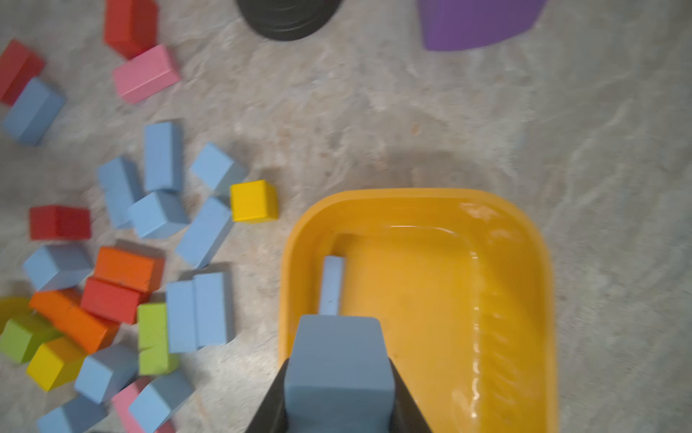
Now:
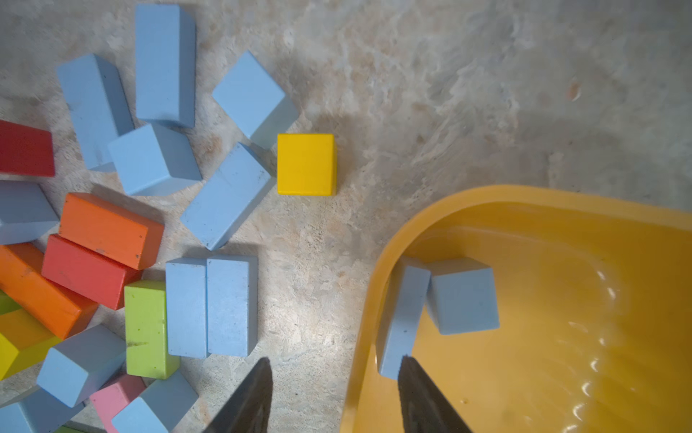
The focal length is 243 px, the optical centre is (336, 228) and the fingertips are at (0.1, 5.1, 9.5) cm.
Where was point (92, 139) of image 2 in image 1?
[118, 208]
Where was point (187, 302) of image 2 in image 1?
[181, 309]
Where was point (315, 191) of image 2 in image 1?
[258, 215]
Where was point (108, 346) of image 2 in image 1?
[126, 356]
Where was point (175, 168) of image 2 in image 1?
[170, 216]
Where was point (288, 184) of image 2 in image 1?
[240, 214]
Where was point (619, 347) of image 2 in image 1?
[484, 290]
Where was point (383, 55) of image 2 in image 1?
[296, 128]
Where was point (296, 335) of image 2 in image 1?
[262, 325]
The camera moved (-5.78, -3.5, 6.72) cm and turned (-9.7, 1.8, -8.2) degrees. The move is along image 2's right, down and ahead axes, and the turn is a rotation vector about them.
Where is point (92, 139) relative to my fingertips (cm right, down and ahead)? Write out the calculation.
In image 1: (118, 208)
Lens distortion: small, but non-square pixels can throw off triangulation
Depth ≈ 15.7 cm
Right of the camera ≈ -15.8 cm
Down from the camera ≈ -5.4 cm
From the fingertips = (right, down, depth) - fingertips = (-15.8, -5.4, 15.7) - (0.1, 5.1, 9.5) = (-15.9, -10.5, 6.2) cm
Would closing now pinch that exact spot? no
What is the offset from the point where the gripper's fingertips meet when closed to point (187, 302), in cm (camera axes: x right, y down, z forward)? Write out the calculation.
In image 1: (181, 309)
Lens distortion: small
Without the rotation = (181, 309) rotated by (9.7, -1.8, 8.2) degrees = (168, 244)
Shift in y = 244 - 302 = -58 px
Pixels from centre = 244 - 228 = 16 px
Depth = (focal length · move down - pixels from centre · move ahead) / shift = (243 · (-3.5) - 16 · 6.72) / (-58) = (-850.5 - 107.52) / (-58) = -958.02 / (-58) = 16.5 cm
Right of the camera ≈ -10.1 cm
Down from the camera ≈ 4.7 cm
From the fingertips = (right, down, depth) - fingertips = (-10.1, 4.7, 16.5) - (0.1, 5.1, 9.5) = (-10.2, -0.4, 7.0) cm
Would closing now pinch that exact spot? no
